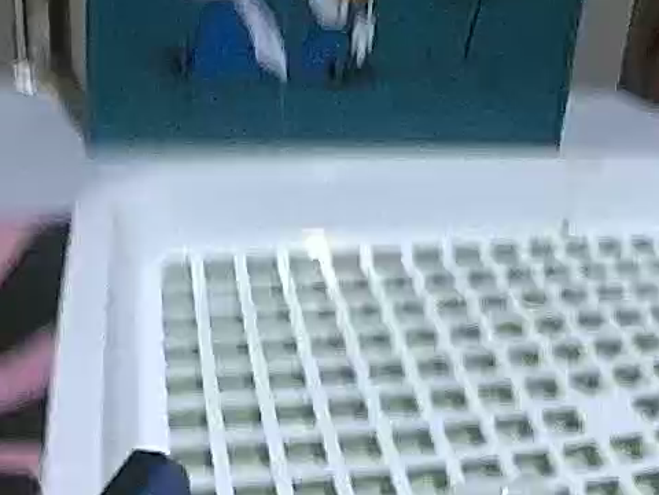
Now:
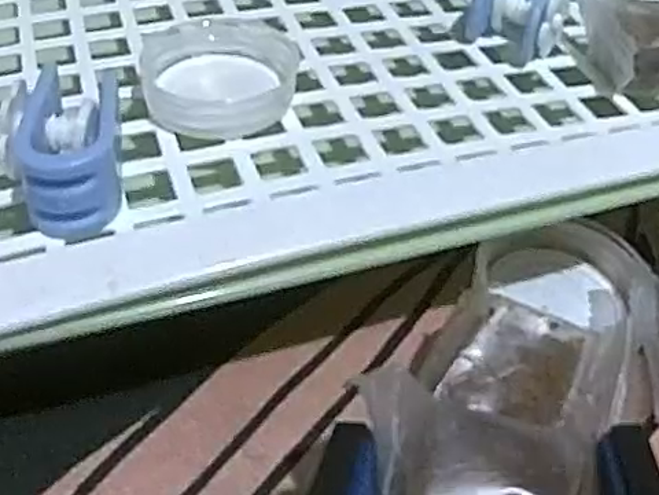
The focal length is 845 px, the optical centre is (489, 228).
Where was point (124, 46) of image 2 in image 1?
[389, 484]
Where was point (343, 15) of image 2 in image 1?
[611, 450]
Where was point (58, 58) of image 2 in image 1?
out of view
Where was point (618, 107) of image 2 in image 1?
out of view
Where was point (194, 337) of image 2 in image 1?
out of view
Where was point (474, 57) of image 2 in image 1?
out of view
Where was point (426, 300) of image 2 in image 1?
out of view
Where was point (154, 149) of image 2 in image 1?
out of view
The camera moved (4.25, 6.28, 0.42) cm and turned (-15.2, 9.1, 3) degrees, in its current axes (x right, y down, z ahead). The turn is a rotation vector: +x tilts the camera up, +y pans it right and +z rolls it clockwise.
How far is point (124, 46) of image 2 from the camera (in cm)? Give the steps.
Same point in image 1: (389, 484)
Lens distortion: too large to triangulate
Depth ~ 21.7 cm
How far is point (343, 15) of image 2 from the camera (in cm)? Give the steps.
Same point in image 1: (611, 450)
Lens distortion: too large to triangulate
Depth ~ 24.8 cm
